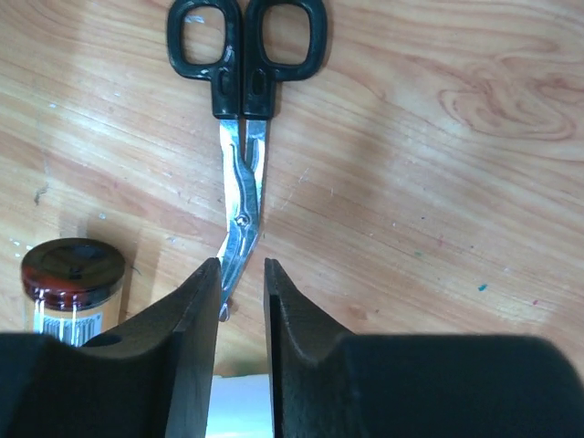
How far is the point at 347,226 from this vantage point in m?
0.169

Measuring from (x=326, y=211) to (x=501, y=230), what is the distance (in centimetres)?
6.8

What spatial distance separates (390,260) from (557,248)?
6.1 cm

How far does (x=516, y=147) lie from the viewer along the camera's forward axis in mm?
148

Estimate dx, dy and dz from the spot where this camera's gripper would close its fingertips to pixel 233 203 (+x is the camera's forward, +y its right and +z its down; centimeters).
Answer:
(2.2, -0.7, -2.6)

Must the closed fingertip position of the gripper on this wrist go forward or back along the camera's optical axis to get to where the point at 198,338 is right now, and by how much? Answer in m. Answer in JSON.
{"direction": "back", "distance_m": 0.048}

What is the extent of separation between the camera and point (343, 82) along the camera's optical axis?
0.149m

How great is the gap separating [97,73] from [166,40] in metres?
0.037

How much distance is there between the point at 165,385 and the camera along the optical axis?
0.067 metres

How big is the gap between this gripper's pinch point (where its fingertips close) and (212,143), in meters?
0.057

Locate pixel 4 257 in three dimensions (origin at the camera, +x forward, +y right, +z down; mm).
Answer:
(212, -167, 23)

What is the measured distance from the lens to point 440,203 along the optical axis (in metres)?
0.159

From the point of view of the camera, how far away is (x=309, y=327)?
8.3 centimetres

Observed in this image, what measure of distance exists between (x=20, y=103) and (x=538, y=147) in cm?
22.2

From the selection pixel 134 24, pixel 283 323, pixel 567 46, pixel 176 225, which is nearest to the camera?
pixel 283 323

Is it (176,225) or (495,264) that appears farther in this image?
(176,225)

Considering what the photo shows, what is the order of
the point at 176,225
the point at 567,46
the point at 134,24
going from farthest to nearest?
the point at 176,225, the point at 134,24, the point at 567,46

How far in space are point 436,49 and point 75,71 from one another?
149mm

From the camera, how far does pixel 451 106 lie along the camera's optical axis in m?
0.146

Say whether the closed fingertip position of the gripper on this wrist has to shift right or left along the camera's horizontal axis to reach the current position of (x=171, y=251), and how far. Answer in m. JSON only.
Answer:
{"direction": "left", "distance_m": 0.041}

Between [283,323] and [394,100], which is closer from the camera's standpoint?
[283,323]

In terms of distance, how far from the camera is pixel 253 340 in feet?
0.653

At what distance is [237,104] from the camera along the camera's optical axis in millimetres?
152

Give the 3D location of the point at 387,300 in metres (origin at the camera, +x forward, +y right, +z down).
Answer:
(0.178, 0.042, 0.036)

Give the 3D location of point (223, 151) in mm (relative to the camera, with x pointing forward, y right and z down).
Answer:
(164, -29, -28)

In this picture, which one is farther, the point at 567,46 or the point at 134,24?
the point at 134,24

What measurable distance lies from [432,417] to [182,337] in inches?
2.37
